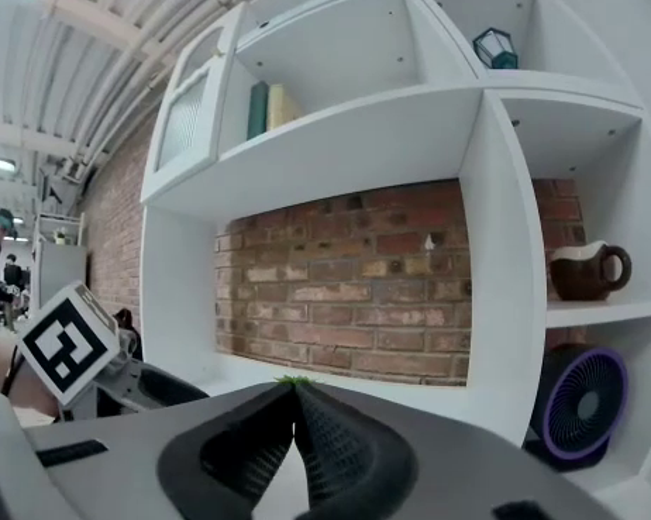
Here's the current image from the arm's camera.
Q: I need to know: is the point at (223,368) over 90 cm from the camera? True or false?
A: False
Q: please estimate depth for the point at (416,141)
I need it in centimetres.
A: 32.1
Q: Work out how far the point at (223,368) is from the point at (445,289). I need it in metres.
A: 0.679
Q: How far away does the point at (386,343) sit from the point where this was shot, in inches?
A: 20.4
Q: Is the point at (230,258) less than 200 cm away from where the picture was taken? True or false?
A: True
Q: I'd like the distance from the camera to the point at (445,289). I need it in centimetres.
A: 48.8
